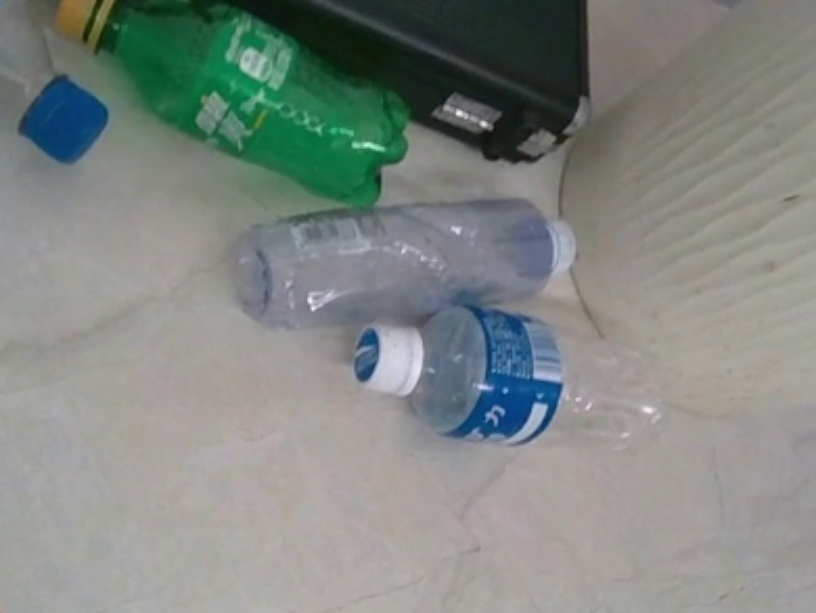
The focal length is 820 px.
<question>Does the bin at pixel x=750, y=214 need to move down or up in the image so that it reaches the green bottle at pixel x=258, y=99?</question>
<answer>Up.</answer>
<question>The bin at pixel x=750, y=214 left of the hand?</question>
<answer>No.</answer>
<question>left or right: which way must the blue-labelled bottle at pixel x=499, y=383 be moved to line up with the gripper?</question>
<answer>Left.</answer>
<question>To place the green bottle at pixel x=258, y=99 at the bin at pixel x=750, y=214, which direction across the image would it travel, left or right?</question>
<answer>Right.</answer>
<question>i'm wondering: would 24 inches forward take the fingertips past the green bottle at pixel x=258, y=99?</question>
<answer>Yes.</answer>
<question>vertically in the picture, does the blue-labelled bottle at pixel x=499, y=383 go down or up to reach the green bottle at pixel x=258, y=99?</question>
<answer>Up.</answer>
<question>Would going 28 inches forward take the gripper's fingertips beyond the bin at pixel x=750, y=214?</question>
<answer>Yes.</answer>
<question>Is advancing the gripper 20 inches enough to take its fingertips past the blue-labelled bottle at pixel x=499, y=383?</question>
<answer>Yes.</answer>
